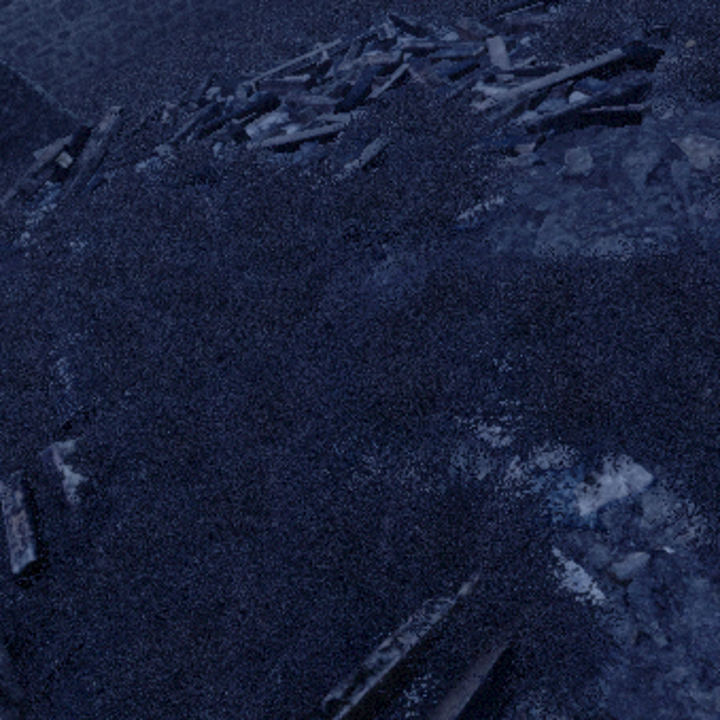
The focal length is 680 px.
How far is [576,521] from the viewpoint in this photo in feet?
11.7

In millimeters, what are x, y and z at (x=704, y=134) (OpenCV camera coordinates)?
(2889, -1889, 5622)

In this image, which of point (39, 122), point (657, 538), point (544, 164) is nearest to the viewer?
point (657, 538)

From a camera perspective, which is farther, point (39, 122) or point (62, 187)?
point (39, 122)

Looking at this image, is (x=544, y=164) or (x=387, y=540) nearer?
(x=387, y=540)

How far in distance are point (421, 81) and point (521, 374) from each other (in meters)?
5.29

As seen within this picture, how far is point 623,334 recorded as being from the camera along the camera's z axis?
4.20 metres

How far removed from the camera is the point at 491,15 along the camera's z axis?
8.74 meters

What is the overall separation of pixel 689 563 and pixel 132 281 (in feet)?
18.6

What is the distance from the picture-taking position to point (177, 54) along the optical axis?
38.7 ft

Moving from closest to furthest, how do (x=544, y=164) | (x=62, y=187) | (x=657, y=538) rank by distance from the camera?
(x=657, y=538)
(x=544, y=164)
(x=62, y=187)

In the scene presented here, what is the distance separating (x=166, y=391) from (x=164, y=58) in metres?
8.45

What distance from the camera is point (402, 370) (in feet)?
14.3

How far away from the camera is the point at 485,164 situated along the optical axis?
20.7ft

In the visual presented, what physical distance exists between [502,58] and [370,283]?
12.1 ft

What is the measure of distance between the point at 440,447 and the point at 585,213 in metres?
2.55

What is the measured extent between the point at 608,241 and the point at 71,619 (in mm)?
4410

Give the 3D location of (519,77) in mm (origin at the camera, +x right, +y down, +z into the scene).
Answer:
(1722, -3043, 7266)

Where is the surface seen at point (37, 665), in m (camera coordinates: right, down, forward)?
(-1.72, 1.63, 3.68)

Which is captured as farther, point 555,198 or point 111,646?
point 555,198

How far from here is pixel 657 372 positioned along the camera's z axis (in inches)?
147

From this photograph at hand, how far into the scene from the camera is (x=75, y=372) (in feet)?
20.3

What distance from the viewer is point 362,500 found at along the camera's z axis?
3926mm
